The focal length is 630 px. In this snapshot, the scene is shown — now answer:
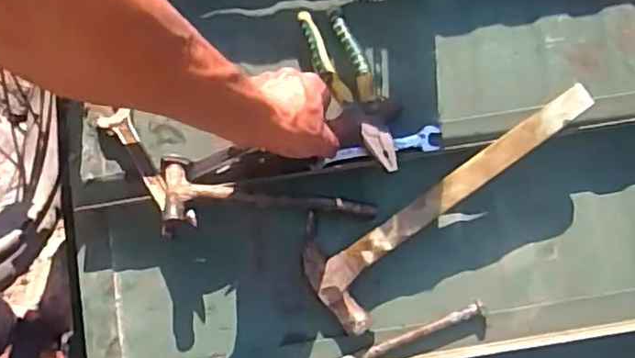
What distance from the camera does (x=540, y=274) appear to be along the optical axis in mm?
640

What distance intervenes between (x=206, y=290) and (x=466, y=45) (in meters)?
0.376

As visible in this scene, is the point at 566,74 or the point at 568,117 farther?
the point at 566,74

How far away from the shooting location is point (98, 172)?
678 millimetres

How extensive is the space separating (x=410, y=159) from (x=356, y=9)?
172 mm

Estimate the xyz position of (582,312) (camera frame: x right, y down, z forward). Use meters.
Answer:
(0.268, 0.135, 0.631)

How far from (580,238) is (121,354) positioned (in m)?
0.485

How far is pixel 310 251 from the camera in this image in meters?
0.637

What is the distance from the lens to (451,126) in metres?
0.656

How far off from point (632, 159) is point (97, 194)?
1.840 feet

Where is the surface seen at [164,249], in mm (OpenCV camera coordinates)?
(-157, 72, 662)

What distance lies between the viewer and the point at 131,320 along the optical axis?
2.159ft

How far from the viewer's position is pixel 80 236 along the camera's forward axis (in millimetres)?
659

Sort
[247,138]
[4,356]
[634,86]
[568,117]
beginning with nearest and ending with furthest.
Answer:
[247,138]
[568,117]
[634,86]
[4,356]

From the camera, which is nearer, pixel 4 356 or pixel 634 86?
pixel 634 86

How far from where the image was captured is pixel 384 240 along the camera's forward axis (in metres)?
0.627

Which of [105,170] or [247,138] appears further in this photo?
[105,170]

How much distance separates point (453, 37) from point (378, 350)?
1.101 ft

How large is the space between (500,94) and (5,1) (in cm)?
49.1

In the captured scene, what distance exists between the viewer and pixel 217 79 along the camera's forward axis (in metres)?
0.452

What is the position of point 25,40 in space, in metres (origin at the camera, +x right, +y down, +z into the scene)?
(-0.151, -0.071, 0.334)

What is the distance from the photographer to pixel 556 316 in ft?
2.080

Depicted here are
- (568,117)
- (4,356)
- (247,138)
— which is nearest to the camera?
(247,138)
